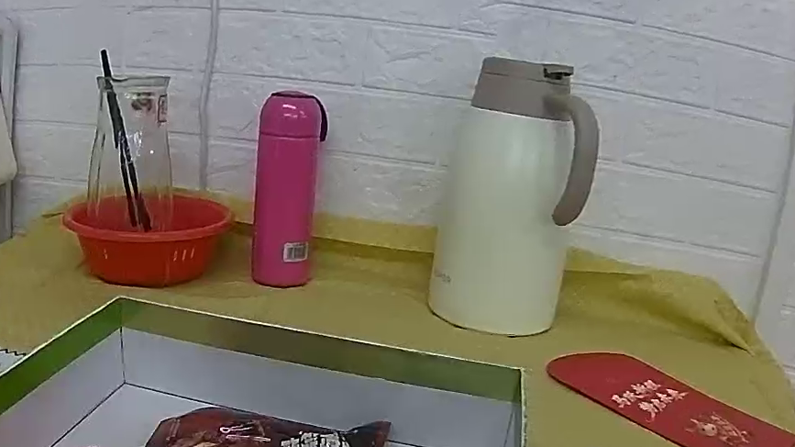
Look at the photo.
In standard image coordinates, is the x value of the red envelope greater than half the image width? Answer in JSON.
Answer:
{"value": "yes"}
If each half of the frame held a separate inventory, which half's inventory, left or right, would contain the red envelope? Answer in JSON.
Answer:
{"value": "right"}
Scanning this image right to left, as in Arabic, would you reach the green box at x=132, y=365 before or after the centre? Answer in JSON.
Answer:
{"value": "after"}
